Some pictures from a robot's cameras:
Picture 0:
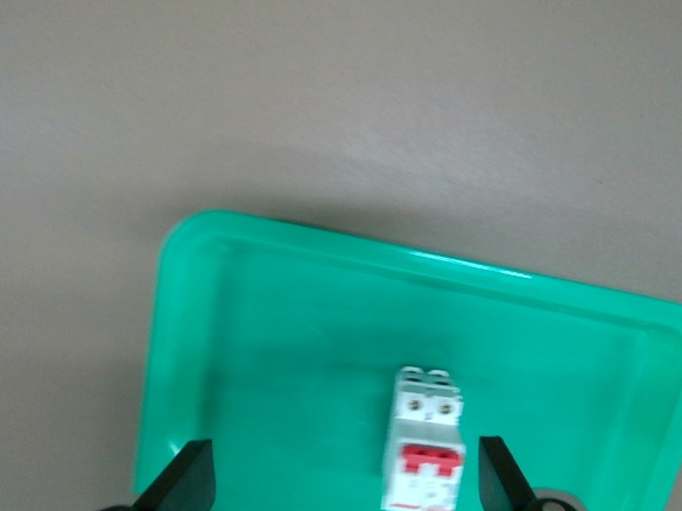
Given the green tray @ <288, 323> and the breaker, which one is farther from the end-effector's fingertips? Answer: green tray
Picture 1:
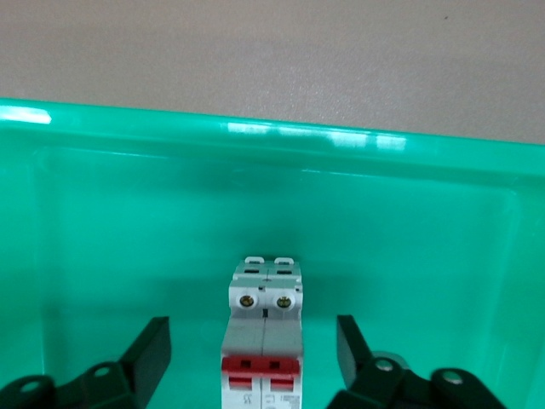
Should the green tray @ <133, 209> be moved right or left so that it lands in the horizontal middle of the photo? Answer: right
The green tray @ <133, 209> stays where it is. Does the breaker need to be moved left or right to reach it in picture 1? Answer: left
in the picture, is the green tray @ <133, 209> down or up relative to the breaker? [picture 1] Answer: up
